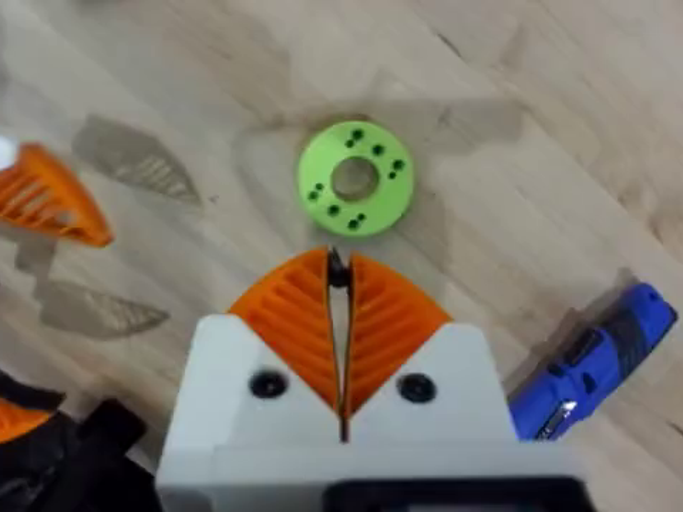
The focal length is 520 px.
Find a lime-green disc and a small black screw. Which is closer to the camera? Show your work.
Lime-green disc: at (352, 140), depth: about 38.9 cm
Small black screw: at (414, 384), depth: about 11.9 cm
Compare the depths: 11.9 < 38.9
Closer to the camera: small black screw
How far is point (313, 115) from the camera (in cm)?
40.0
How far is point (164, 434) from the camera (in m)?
0.47
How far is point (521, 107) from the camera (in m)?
0.40
